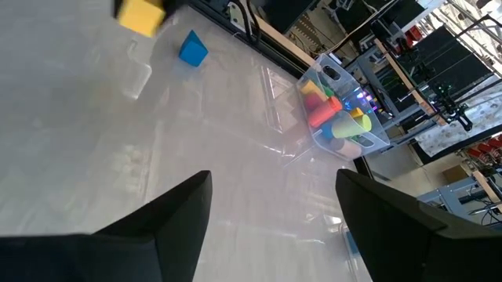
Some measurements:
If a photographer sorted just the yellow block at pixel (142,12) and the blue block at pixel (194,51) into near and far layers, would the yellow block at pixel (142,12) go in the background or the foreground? the foreground
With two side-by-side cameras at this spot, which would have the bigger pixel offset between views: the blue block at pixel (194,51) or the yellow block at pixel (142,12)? the yellow block
